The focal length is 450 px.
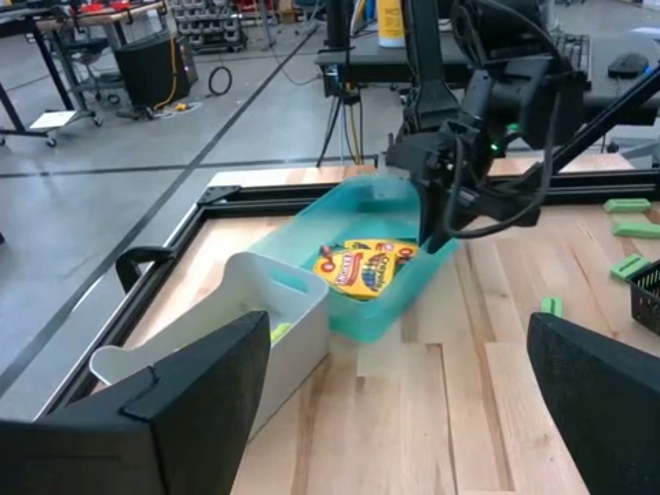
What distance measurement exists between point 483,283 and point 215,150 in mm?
2952

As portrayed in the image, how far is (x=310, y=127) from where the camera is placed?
3.386 meters

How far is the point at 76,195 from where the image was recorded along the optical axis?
111.81 inches

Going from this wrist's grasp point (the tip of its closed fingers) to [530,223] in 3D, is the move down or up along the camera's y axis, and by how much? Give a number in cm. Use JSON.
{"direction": "up", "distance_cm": 4.4}

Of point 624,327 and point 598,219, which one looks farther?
point 598,219

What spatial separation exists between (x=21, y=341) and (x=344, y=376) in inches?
71.68

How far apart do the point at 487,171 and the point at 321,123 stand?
10.270 ft

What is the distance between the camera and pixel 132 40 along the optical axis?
13.088 feet

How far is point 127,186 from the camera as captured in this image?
2.857 metres

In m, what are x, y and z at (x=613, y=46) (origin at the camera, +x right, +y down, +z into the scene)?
(0.716, -0.508, 1.072)

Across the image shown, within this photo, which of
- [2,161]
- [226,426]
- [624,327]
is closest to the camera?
[226,426]

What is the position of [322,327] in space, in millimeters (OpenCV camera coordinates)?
(-7, 78, 434)

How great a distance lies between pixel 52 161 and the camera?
10.963 ft

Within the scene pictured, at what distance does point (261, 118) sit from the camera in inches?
144.07

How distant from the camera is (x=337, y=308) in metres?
0.458

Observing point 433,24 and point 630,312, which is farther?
point 433,24

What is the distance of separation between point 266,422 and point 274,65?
5019mm

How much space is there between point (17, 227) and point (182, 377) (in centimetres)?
304.4

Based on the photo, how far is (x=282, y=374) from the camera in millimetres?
398

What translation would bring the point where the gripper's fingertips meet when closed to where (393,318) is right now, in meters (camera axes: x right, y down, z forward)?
(0.053, 0.058, 0.376)

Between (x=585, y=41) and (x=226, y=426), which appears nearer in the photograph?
(x=226, y=426)

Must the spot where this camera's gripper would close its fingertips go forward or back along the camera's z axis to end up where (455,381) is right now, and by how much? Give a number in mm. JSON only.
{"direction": "forward", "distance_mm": 305}

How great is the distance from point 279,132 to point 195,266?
9.457 ft

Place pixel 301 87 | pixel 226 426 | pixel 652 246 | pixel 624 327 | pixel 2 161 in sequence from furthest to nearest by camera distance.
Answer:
pixel 301 87
pixel 2 161
pixel 652 246
pixel 624 327
pixel 226 426

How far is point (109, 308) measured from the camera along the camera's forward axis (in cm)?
188.4

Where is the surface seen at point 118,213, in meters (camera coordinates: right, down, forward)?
(-1.182, -0.188, 2.574)

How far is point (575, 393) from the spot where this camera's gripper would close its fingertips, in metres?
0.041
